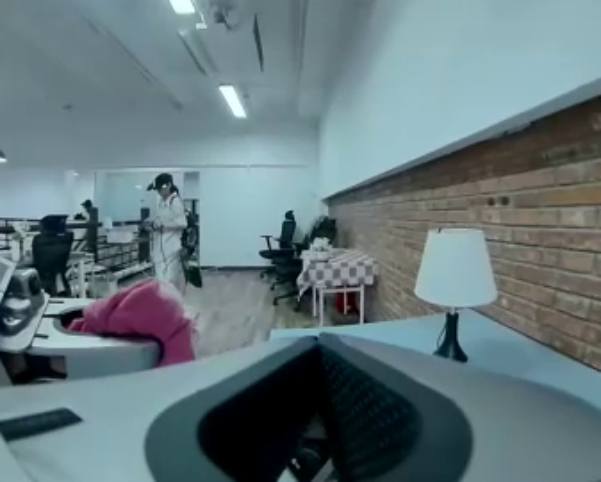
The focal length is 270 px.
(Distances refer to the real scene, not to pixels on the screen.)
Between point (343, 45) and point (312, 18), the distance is 0.45 m.
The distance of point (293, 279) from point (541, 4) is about 3.45 m.
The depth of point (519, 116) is 0.53 m.
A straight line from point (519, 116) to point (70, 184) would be 8.03 m long.
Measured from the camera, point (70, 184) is 5.44 m away.
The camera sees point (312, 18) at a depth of 2.02 m.
